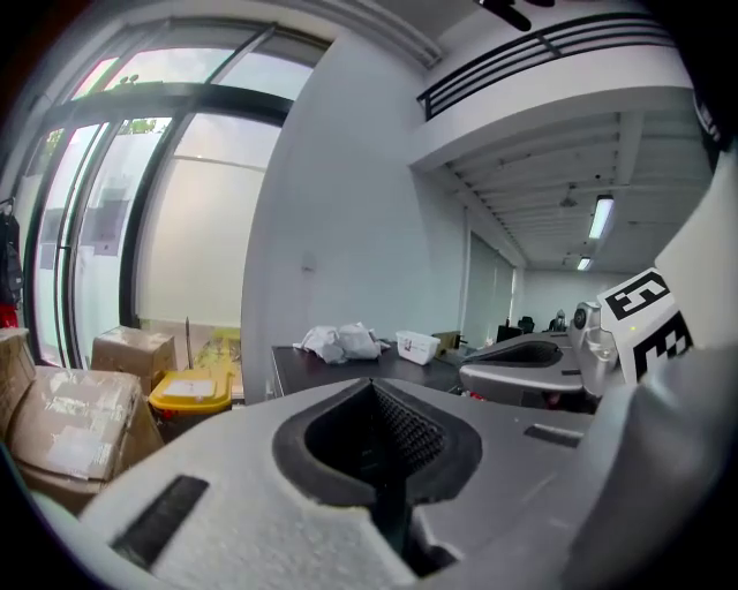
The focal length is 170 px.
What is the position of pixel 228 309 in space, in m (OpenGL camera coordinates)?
(-0.989, -0.114, -1.036)

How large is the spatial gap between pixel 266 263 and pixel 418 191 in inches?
60.56

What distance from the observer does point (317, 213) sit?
106.7 centimetres

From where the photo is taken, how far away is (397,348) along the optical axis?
2.562 feet

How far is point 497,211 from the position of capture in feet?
7.90

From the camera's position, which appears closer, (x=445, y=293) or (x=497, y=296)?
(x=445, y=293)

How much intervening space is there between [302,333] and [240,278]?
0.61 meters

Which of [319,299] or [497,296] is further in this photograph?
[497,296]

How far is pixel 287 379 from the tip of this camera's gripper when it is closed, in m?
0.41

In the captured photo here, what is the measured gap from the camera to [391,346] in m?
0.81

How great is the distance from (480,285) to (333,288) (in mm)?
2769

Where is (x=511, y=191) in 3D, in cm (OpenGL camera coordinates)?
(196.2, 140.1, -178.6)

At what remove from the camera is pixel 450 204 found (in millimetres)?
1941

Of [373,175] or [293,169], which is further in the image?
[373,175]

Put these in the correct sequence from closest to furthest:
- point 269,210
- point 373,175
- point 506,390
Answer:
point 506,390 < point 269,210 < point 373,175

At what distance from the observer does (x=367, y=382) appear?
0.10 metres

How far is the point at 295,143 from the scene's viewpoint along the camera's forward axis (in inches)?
36.09

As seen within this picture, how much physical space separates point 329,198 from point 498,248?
3790 mm

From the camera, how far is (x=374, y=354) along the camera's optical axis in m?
0.60

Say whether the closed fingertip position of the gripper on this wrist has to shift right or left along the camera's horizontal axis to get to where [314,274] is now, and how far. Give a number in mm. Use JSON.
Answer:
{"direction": "left", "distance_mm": 359}

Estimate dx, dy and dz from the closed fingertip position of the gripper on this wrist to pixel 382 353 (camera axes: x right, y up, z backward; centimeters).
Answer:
(4.9, -19.8, -59.5)

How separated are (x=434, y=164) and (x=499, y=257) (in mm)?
3217

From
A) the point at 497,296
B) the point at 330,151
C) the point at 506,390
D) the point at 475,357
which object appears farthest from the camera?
the point at 497,296

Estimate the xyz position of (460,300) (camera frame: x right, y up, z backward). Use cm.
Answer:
(123.9, -9.1, -218.2)

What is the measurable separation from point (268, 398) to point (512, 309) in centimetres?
570.7

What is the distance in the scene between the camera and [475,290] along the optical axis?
105.94 inches

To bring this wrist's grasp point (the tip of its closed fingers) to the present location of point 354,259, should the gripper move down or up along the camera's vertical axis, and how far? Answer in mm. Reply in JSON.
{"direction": "up", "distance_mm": 298}
